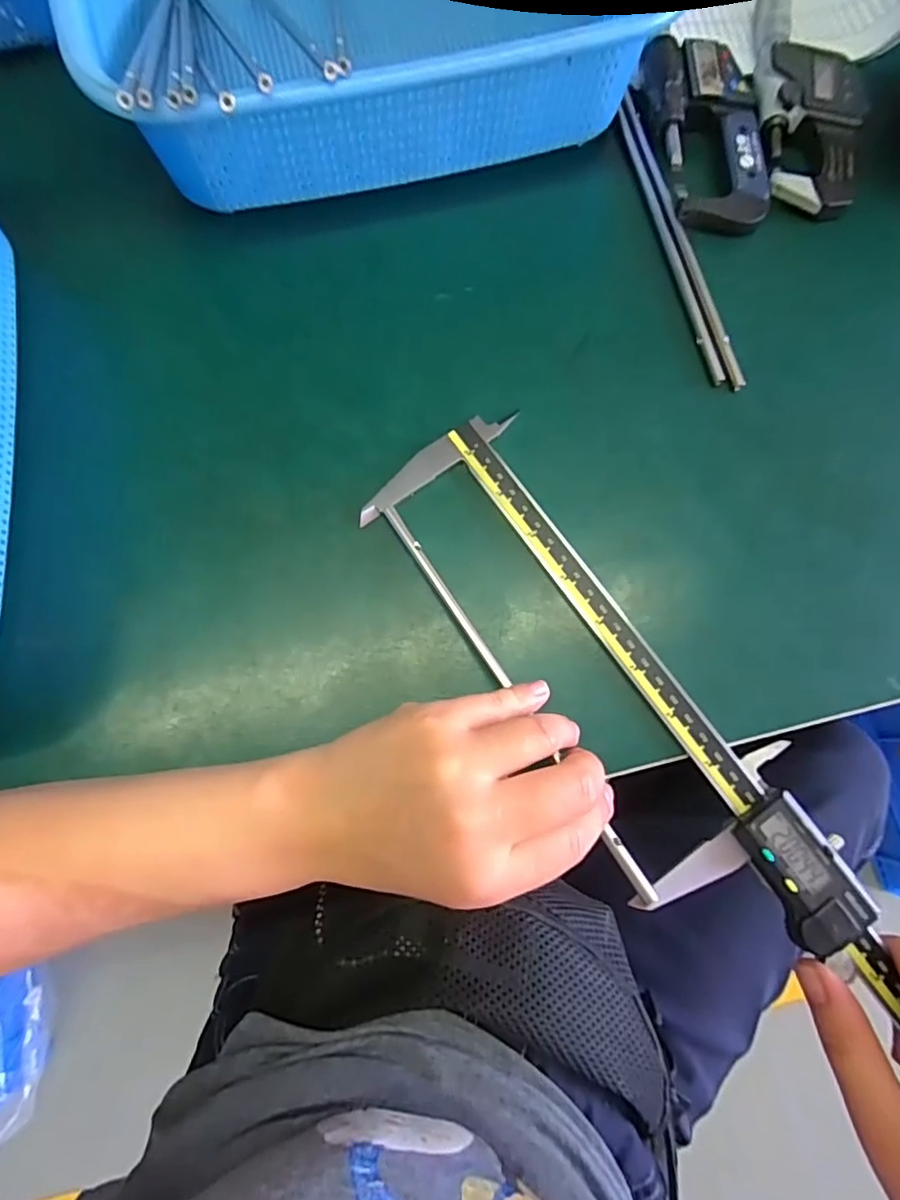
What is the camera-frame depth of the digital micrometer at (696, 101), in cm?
32.1
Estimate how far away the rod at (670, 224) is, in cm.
31.3
